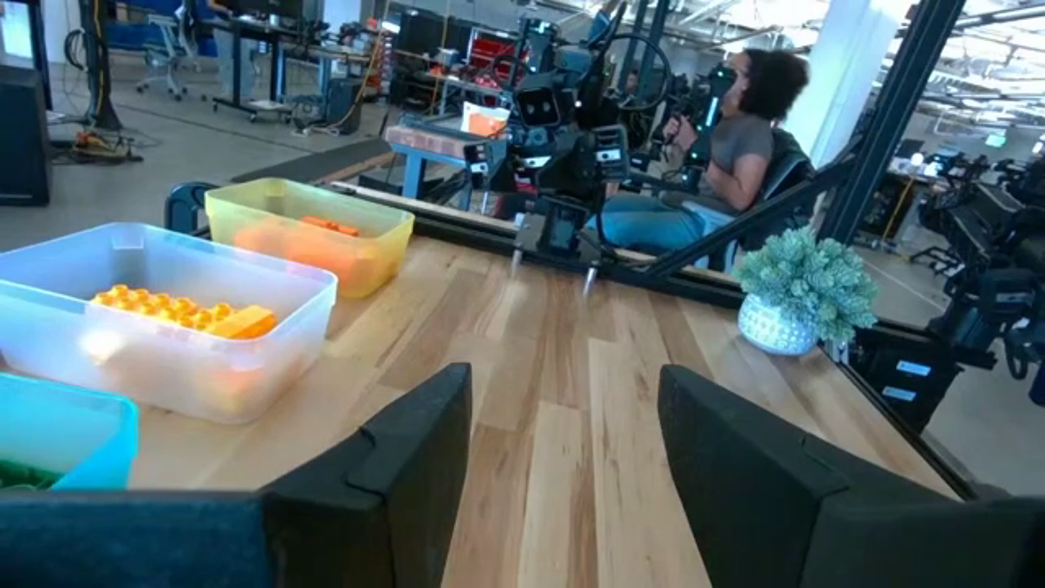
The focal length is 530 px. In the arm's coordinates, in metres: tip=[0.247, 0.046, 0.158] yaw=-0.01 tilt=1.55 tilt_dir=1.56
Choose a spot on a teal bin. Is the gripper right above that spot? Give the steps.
Teal bin: pixel (67, 425)
Spot straight below the gripper: below the picture
Offset right in the picture ≈ -0.200 m
Offset up in the picture ≈ 0.107 m
Picture right, in the arm's axes = (cos(yaw), sin(yaw)) = (cos(-0.01), sin(-0.01)) = (1.000, -0.010)
Picture up, in the arm's axes = (-sin(yaw), cos(yaw)) = (0.010, 1.000)
Move = offset right × picture right + offset up × picture up = -0.200 × (1.000, -0.010) + 0.107 × (0.010, 1.000) = (-0.199, 0.109) m
New position = tip + move = (0.247, 0.046) + (-0.199, 0.109) = (0.048, 0.155) m
Distance to move = √((-0.199)² + 0.109²) = 0.227 m
Lined up (within 0.02 m)? 0.227 ≥ 0.02, so no
